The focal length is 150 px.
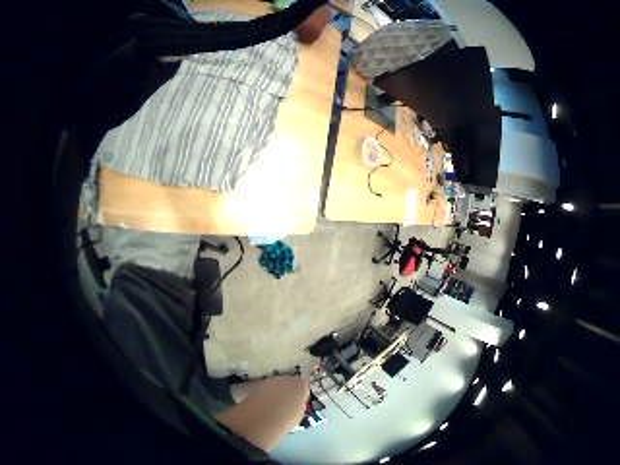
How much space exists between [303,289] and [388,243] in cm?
143.0

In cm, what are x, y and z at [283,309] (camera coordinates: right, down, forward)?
(-32.2, 107.0, 144.7)

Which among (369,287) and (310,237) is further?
(369,287)

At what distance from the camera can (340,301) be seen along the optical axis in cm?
184.5

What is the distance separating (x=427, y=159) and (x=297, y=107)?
960 mm

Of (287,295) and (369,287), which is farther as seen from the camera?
(369,287)

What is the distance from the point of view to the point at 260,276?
4.286 feet

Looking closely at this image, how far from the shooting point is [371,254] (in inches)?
80.14

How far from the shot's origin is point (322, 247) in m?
1.60

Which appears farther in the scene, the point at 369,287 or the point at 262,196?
the point at 369,287

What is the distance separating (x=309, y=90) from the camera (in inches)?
13.86

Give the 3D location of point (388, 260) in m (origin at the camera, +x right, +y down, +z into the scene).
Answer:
(1.232, 0.799, 2.223)

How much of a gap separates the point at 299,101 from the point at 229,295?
1.54 metres

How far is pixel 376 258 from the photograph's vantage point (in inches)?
83.70

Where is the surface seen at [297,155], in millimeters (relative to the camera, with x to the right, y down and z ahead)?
(-40, -144, 369)

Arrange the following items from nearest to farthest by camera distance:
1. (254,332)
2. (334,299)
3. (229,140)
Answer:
(229,140)
(254,332)
(334,299)

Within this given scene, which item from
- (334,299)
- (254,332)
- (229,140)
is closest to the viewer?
(229,140)

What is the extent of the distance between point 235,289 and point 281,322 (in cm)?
71.1

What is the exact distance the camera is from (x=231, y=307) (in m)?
1.17

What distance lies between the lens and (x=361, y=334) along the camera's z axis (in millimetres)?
2338

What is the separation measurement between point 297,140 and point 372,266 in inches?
87.27

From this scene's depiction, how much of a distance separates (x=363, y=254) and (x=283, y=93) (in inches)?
79.21

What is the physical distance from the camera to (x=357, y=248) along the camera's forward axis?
1.88 m
